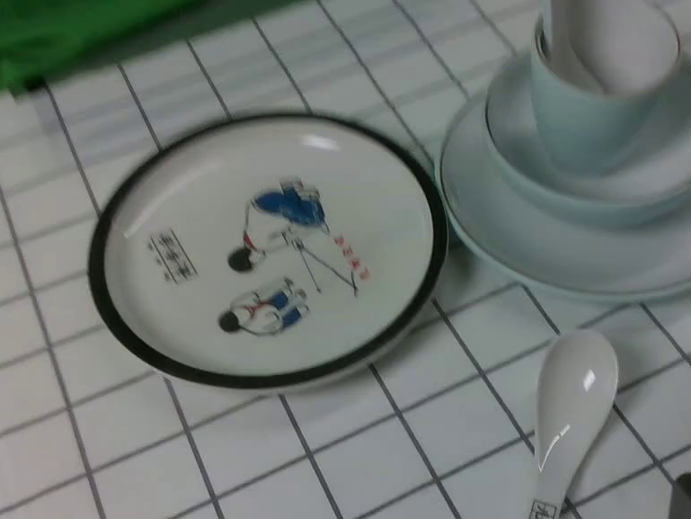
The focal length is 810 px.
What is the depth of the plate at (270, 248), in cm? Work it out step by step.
Physical size: about 18.9 cm
Opposite edges: (90, 252), (446, 252)
Size in the image = 446 - 90 = 356 px
Depth = focal length * physical size / size in the image = 810 * 18.9 / 356 = 43.0 cm
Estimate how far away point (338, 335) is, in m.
0.416
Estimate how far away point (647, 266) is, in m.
0.438
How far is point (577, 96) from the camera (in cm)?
39.7
